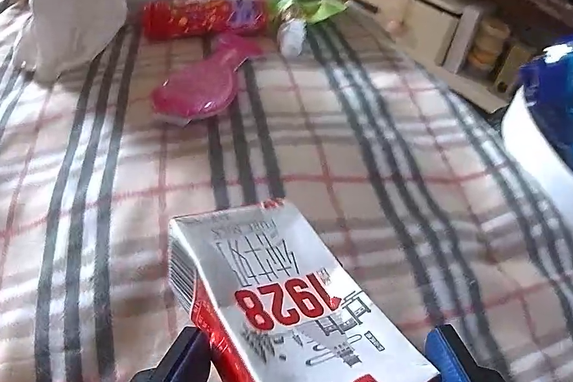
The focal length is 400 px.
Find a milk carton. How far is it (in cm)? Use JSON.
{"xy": [297, 334], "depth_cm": 10.1}
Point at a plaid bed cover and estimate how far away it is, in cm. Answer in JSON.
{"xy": [8, 204], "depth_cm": 14.9}
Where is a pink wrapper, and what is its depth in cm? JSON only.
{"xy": [198, 95], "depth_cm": 20.1}
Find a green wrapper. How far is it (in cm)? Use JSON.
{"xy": [311, 7], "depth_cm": 26.6}
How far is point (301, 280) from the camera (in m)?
0.11
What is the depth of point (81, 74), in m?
0.21
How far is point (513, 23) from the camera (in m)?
1.03
